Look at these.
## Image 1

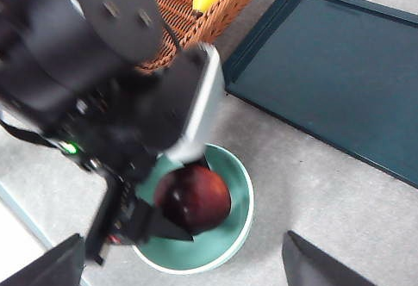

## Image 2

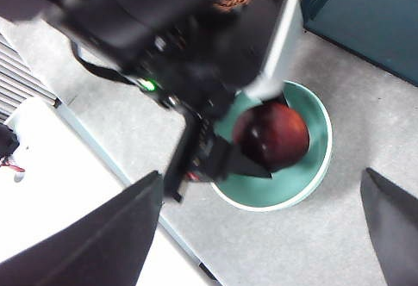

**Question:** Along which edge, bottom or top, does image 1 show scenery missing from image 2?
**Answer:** Top

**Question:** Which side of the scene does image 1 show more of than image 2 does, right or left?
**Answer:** Right

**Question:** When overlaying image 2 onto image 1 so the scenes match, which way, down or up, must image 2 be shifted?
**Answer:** Down

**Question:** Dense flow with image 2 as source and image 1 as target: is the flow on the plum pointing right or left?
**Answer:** Left

